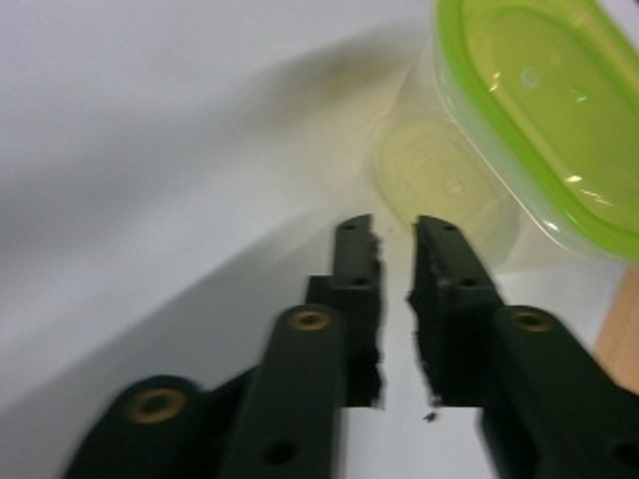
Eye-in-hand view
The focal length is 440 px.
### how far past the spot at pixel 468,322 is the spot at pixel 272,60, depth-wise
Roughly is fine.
about 84 millimetres

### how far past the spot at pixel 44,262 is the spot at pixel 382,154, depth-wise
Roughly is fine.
about 57 millimetres

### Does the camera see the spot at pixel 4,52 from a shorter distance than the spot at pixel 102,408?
no

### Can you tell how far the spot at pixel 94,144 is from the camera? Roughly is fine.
about 121 millimetres

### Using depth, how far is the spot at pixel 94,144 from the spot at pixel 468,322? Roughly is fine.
about 106 millimetres

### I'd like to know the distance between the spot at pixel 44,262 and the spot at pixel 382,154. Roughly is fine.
about 111 millimetres

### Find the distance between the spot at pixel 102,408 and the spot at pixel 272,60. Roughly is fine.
about 122 millimetres

